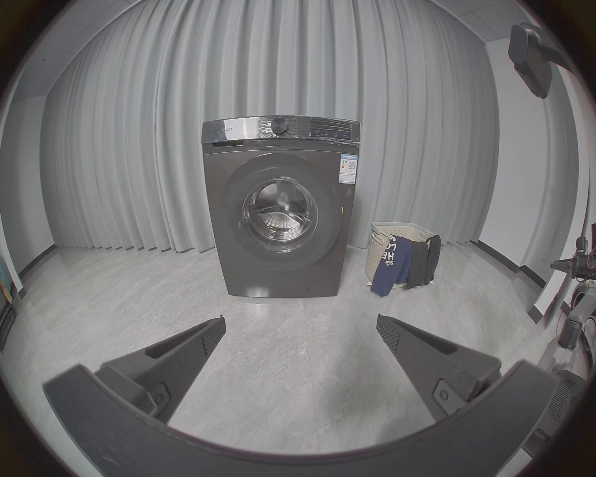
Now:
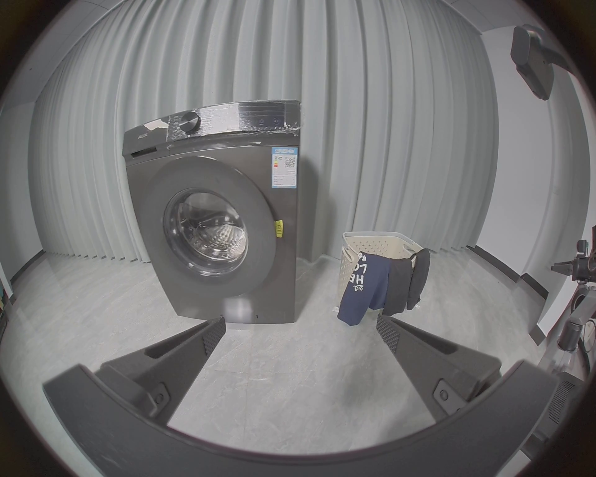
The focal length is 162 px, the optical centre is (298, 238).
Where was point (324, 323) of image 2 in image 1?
[360, 296]
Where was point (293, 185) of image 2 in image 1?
[353, 182]
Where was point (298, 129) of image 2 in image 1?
[359, 143]
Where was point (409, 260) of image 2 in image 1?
[425, 243]
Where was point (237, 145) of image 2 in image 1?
[316, 149]
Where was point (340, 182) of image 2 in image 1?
[365, 181]
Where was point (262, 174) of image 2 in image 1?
[333, 172]
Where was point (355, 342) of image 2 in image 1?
[386, 309]
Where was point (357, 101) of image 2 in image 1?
[381, 113]
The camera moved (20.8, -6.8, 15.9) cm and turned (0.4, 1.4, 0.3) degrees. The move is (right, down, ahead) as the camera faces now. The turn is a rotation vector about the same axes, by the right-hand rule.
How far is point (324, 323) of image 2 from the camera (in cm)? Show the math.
Match in image 1: (360, 296)
Lens distortion: too large to triangulate
Depth by eye: about 71.0 cm
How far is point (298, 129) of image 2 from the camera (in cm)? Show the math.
Match in image 1: (359, 143)
Lens distortion: too large to triangulate
Depth by eye: about 36.4 cm
